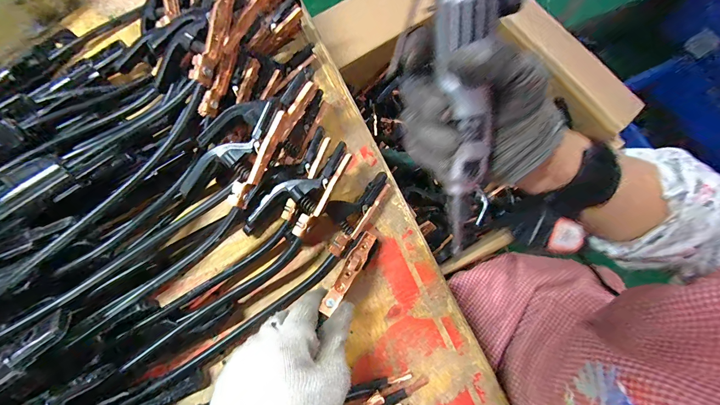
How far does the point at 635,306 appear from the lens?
256 mm

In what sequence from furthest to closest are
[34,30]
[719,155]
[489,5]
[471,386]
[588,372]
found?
[719,155], [34,30], [471,386], [588,372], [489,5]

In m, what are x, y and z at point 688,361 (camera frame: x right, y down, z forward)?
(0.209, 0.101, 0.196)

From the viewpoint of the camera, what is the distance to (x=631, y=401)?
7.63 inches

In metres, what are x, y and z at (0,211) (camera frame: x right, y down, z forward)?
(-0.293, 0.007, 0.251)

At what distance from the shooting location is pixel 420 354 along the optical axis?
0.30m

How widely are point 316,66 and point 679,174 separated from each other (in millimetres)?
363

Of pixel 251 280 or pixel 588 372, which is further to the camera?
pixel 251 280

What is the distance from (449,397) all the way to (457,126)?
0.26 meters

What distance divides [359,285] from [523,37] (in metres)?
0.49

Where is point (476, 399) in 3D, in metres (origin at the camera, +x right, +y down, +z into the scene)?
(0.110, 0.187, 0.292)

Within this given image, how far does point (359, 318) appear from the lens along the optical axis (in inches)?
12.22

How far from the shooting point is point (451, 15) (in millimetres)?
175

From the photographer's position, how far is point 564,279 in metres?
0.40

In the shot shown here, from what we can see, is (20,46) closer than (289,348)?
No

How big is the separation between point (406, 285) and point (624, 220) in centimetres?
19.4

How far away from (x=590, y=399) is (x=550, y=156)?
182 millimetres

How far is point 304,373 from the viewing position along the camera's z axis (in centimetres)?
20.4

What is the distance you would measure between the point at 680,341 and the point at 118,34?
2.115ft

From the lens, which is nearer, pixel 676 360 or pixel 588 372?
pixel 676 360

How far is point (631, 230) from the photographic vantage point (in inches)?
9.83

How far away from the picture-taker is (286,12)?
35.4 centimetres

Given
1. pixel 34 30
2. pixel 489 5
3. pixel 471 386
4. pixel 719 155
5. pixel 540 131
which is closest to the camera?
pixel 489 5
